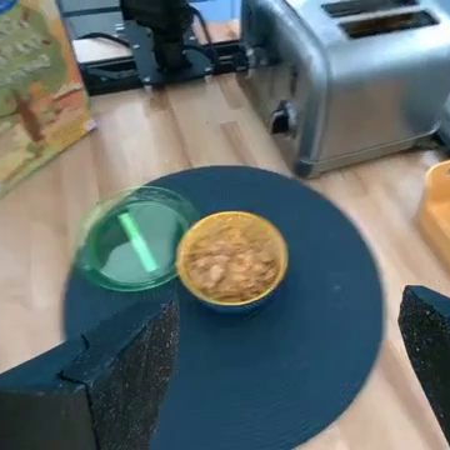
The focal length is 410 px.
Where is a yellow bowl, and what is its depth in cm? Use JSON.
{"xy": [248, 220], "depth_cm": 48.2}
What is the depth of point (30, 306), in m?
0.46
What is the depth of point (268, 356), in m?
0.44
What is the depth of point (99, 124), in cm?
65.5
